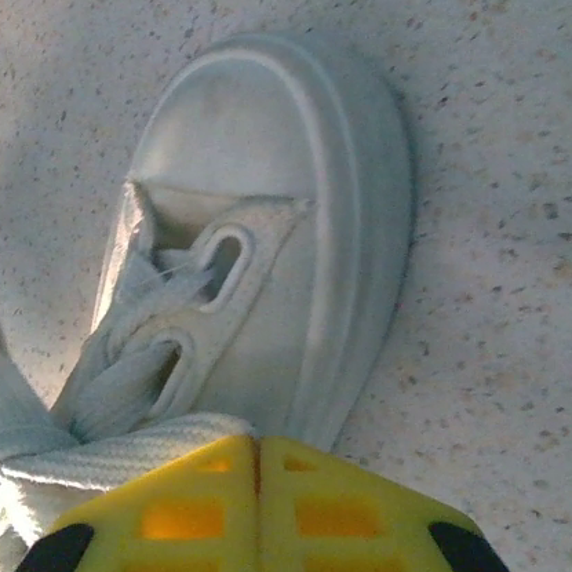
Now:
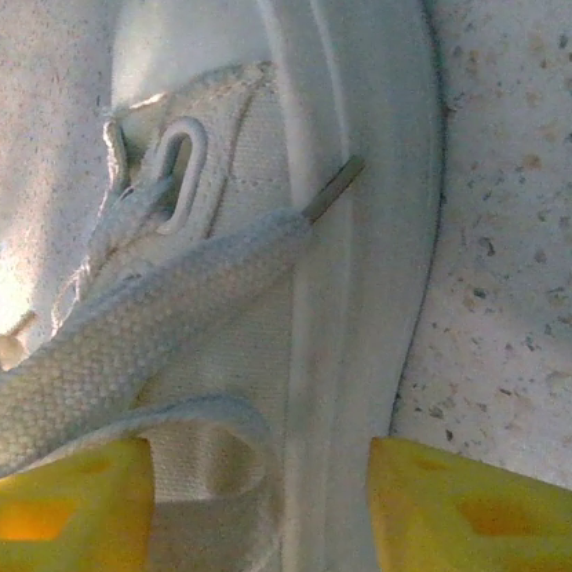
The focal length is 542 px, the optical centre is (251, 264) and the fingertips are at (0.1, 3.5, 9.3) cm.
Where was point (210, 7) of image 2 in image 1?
[272, 145]
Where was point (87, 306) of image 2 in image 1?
[128, 363]
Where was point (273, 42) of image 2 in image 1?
[320, 188]
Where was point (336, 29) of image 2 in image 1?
[363, 186]
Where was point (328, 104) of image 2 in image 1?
[350, 241]
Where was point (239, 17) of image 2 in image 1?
[296, 161]
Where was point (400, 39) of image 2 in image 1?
[397, 194]
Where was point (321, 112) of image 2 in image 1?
[345, 246]
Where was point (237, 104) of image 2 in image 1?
[285, 226]
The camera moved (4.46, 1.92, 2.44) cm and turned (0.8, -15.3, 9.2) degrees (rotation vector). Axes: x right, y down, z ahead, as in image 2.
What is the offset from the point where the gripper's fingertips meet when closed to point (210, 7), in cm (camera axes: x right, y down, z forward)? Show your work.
Match in image 1: (272, 145)
Lens distortion: small
Corrected for the turn = (272, 145) rotated by (-0.8, 15.3, -9.2) degrees = (401, 134)
Disparity in x = 401 − 210 = 191 px
Pixels from centre = 401 − 251 = 150 px
Depth = (focal length × move right − pixels from centre × move ahead) ÷ disparity = (542 × 4.46 − 150 × 2.44) ÷ 191 = (2417.32 − 366) ÷ 191 = 2051.32 ÷ 191 = 10.7 cm
Right of the camera = (x − centre x) × depth ÷ focal length = (210 − 251) × 10.7 ÷ 542 = -0.8 cm
Down from the camera = (y − centre y) × depth ÷ focal length = (7 − 264) × 10.7 ÷ 542 = -5.1 cm
Offset = (right, down, depth) − fingertips = (-0.8, -5.1, 10.7) − (0.1, 3.5, 9.3) = (-0.9, -8.6, 1.4) cm
Between the fingers? no
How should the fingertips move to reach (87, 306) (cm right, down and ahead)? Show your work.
Match in image 1: (128, 363)
Lens distortion: small
Corrected for the turn = (128, 363) rotated by (-0.8, 15.3, -9.2) degrees = (292, 375)
Disparity in x = 292 − 87 = 205 px
Pixels from centre = 292 − 251 = 41 px
Depth = (focal length × move right − pixels from centre × move ahead) ÷ disparity = (542 × 4.46 − 41 × 2.44) ÷ 205 = (2417.32 − 100.04) ÷ 205 = 2317.28 ÷ 205 = 11.3 cm
Right of the camera = (x − centre x) × depth ÷ focal length = (87 − 251) × 11.3 ÷ 542 = -3.4 cm
Down from the camera = (y − centre y) × depth ÷ focal length = (306 − 264) × 11.3 ÷ 542 = 0.9 cm
Offset = (right, down, depth) − fingertips = (-3.4, 0.9, 11.3) − (0.1, 3.5, 9.3) = (-3.5, -2.6, 2.0) cm
Between the fingers? no
